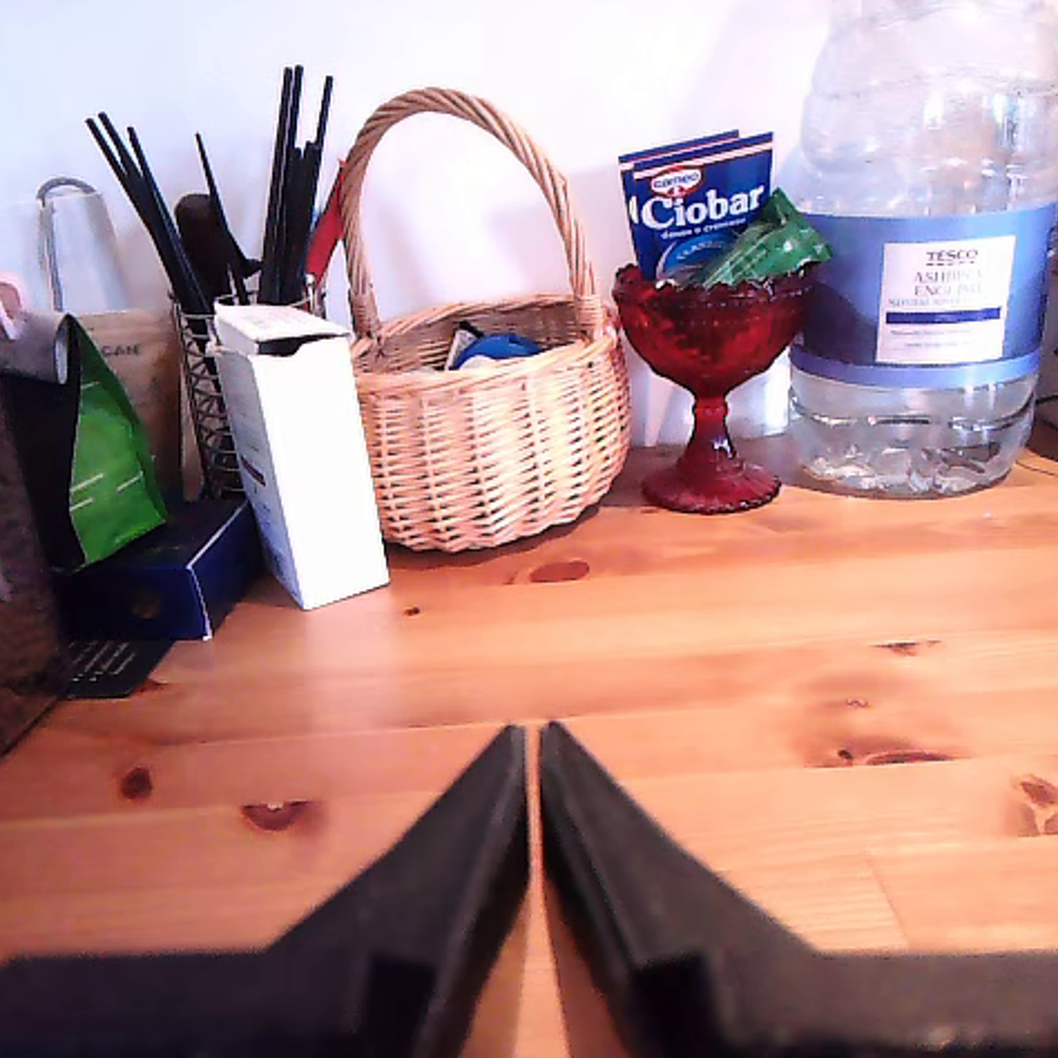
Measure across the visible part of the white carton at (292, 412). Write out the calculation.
Real size ≈ 16.3 cm
Endpoints: (275, 308), (325, 603)
Size in pixels = √((325 - 275)² + (603 - 308)²) = 299 px
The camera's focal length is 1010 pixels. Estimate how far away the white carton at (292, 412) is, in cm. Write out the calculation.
Distance = focal length · real size / size in pixels = 1010 · 16.3 / 299 = 55.1 cm
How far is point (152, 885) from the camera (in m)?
0.385
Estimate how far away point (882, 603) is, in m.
0.544
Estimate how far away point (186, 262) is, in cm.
58.1
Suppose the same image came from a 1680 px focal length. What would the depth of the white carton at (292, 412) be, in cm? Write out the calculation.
Distance = focal length · real size / size in pixels = 1680 · 16.3 / 299 = 91.6 cm
